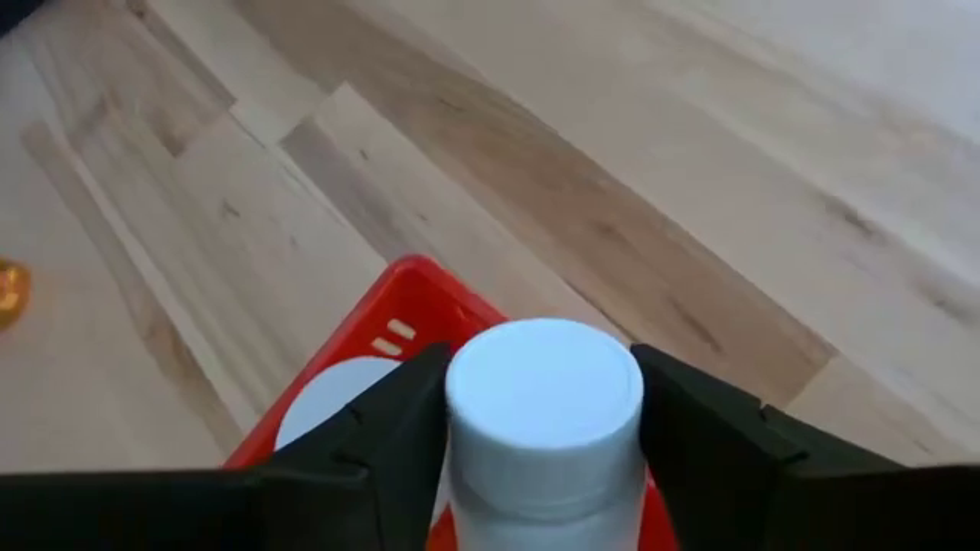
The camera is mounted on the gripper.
**Question:** Quick one: is the white cap seen at (545, 391) under 3 inches wide?
**Answer:** yes

**Question:** Estimate how far from the lens the white cap seen at (545, 391) is.
**Answer:** 3.3 inches

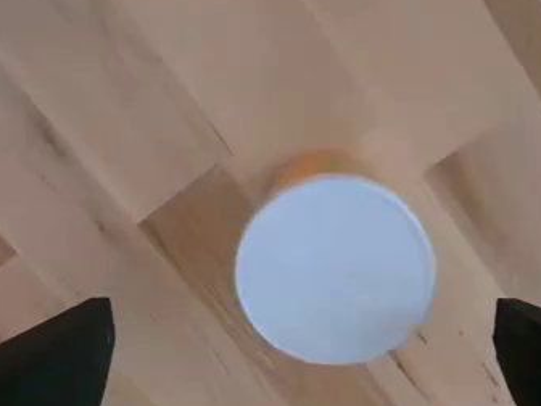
**Question:** Quick one: is the pill bottle seen at (334, 266) under 1 inch wide?
**Answer:** no

**Question:** Estimate how far from the lens the pill bottle seen at (334, 266) is.
**Answer:** 4.5 inches

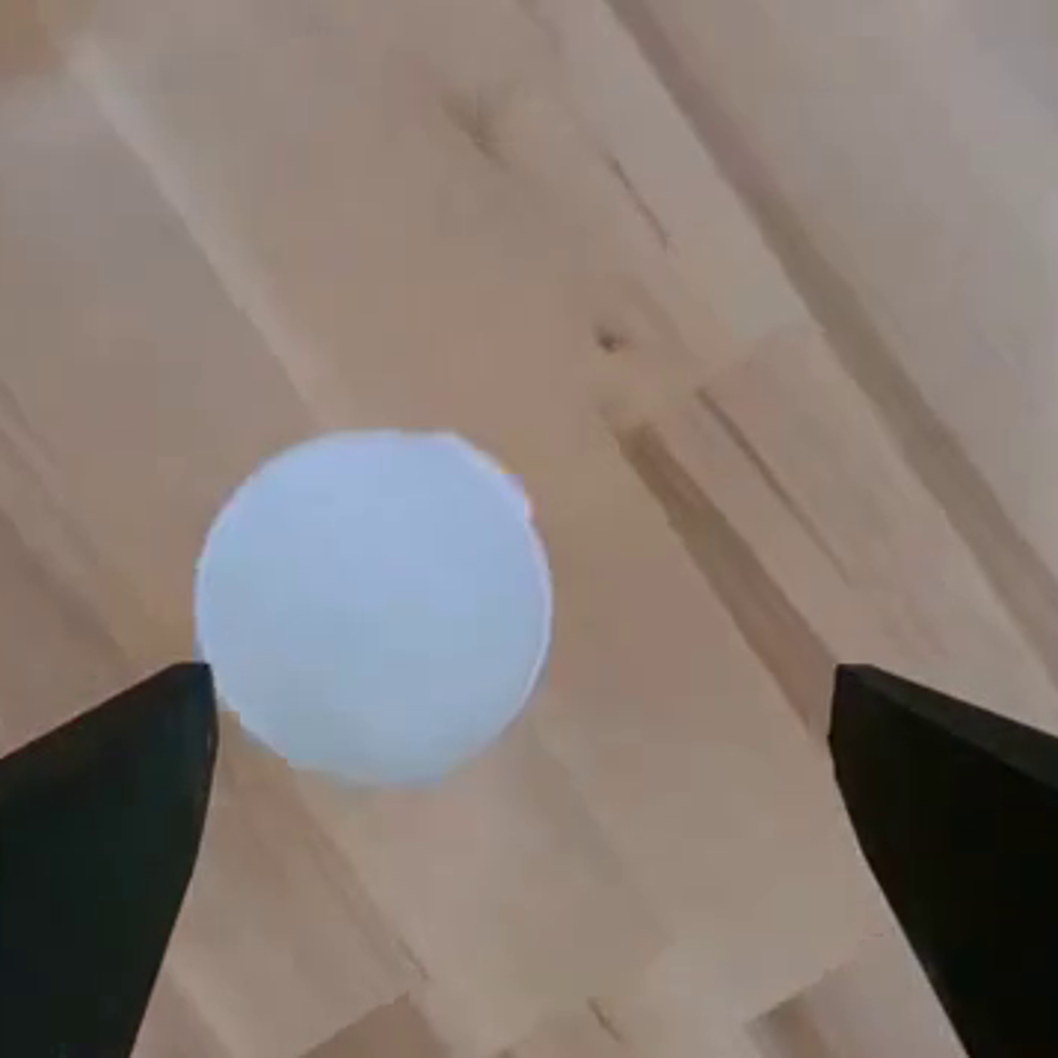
**Question:** Estimate how far from the lens the white cap seen at (368, 606) is.
**Answer:** 4.7 inches

